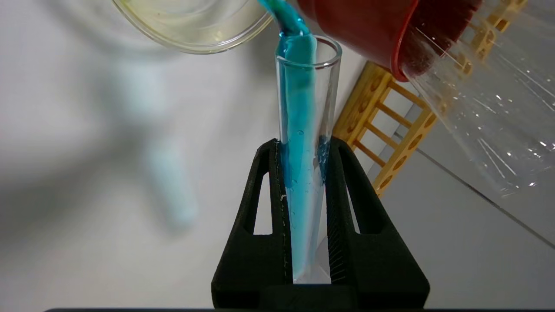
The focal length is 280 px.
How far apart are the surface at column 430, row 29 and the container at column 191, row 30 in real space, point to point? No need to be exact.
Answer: 6 in
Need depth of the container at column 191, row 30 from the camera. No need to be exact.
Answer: 6 in
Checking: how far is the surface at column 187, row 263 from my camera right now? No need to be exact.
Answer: 13 in
